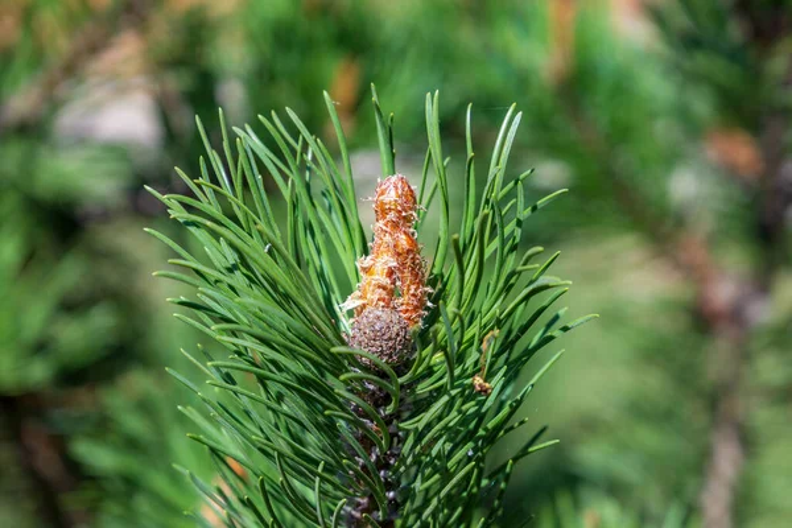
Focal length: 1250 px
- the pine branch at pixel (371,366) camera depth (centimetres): 26.0
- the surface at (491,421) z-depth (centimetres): 26.2
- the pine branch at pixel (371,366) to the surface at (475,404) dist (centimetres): 2.3
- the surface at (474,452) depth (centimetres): 26.7
